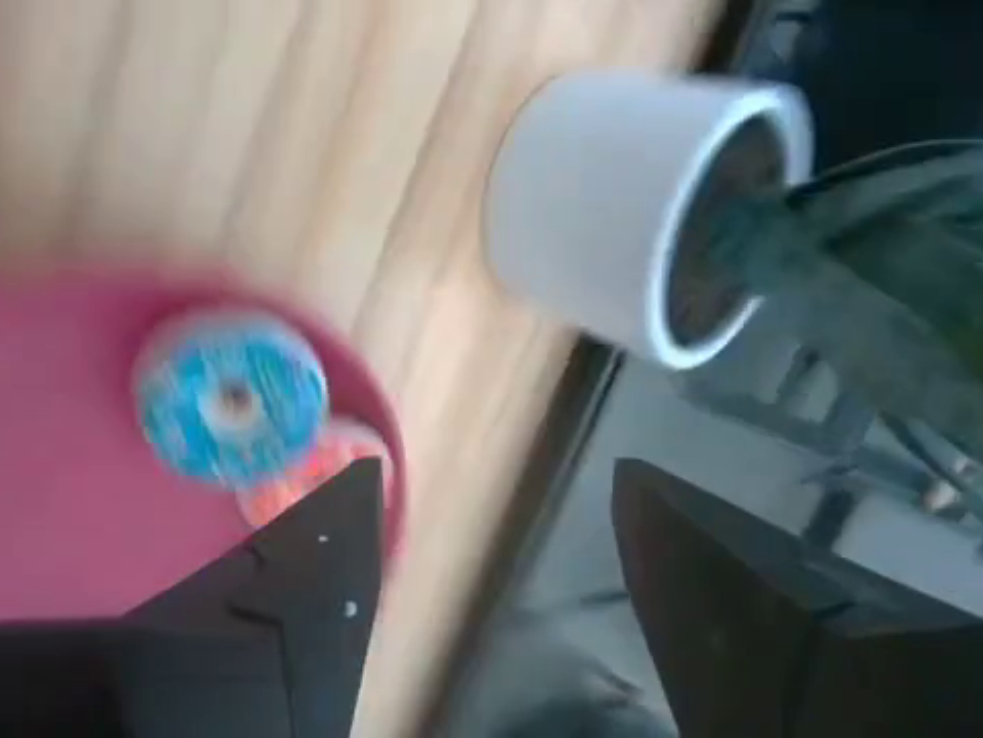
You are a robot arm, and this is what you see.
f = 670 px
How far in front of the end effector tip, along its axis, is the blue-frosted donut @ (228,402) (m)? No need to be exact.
0.06
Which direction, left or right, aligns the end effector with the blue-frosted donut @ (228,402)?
left
